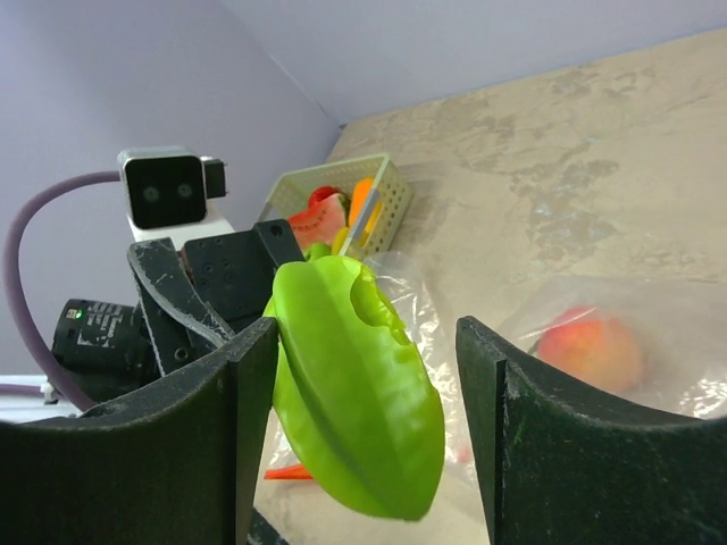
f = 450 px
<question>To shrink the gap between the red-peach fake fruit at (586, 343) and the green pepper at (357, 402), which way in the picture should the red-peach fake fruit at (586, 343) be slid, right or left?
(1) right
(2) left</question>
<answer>(2)</answer>
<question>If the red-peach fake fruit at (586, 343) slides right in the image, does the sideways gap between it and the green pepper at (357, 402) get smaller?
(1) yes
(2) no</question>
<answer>(2)</answer>
